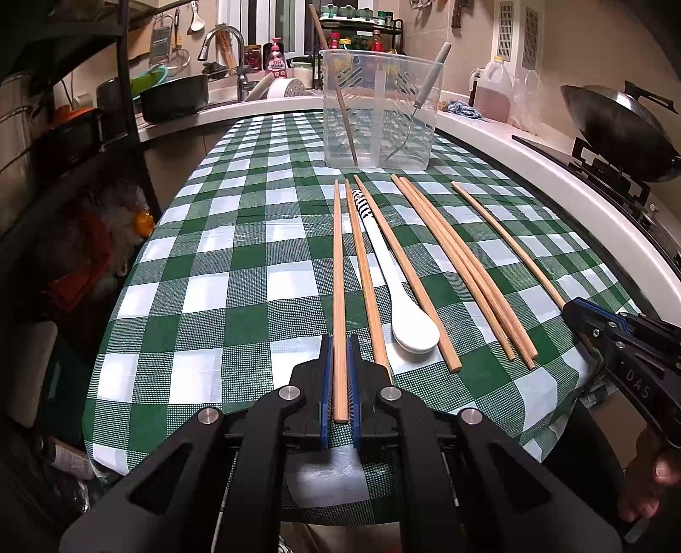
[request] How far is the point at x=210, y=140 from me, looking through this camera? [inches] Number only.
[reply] 24.8
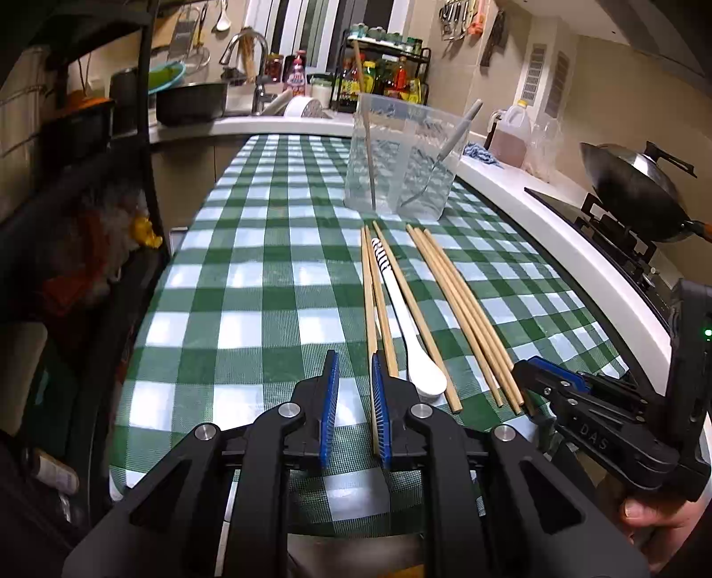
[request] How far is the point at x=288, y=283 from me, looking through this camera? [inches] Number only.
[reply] 8.7
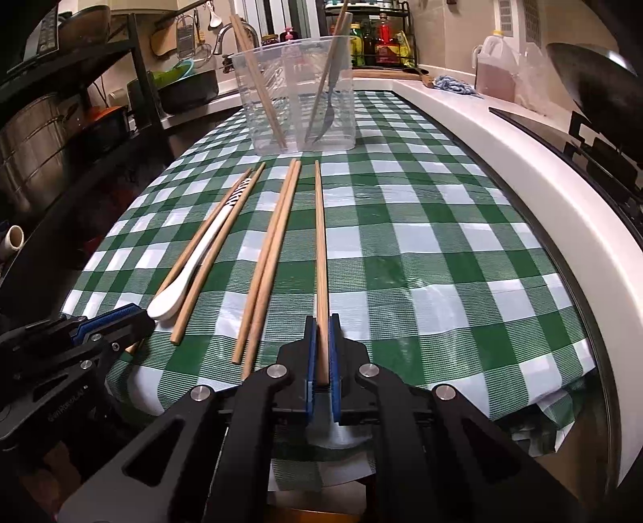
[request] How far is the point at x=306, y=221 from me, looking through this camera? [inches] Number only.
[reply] 7.8
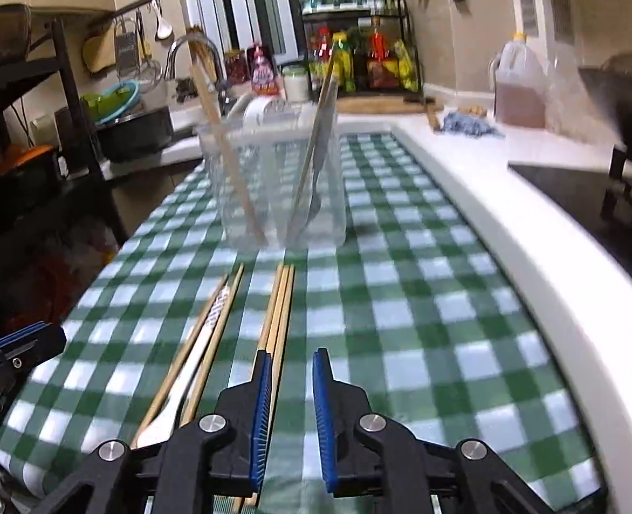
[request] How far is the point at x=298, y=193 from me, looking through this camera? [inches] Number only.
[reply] 13.7
